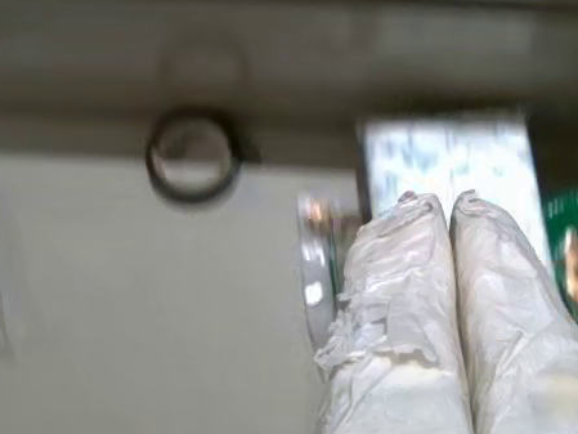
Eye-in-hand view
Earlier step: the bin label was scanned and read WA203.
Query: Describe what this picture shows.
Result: Two gripper fingers in wrinkled white wrapping point towards a pale patterned item, with a shiny object and a green item beside it and a dark ring on a light surface to the left.
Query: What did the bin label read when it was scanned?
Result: WA203
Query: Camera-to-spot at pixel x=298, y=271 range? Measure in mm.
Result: 530 mm
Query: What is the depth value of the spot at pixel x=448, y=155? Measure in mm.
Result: 438 mm
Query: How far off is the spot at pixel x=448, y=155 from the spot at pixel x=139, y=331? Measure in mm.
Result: 223 mm
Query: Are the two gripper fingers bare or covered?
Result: They are covered in a wrinkled whitish wrapping.
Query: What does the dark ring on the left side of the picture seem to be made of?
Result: It looks like dark plastic or rubber, though the blur makes it hard to be sure.
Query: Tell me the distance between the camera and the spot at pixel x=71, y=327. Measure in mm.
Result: 527 mm
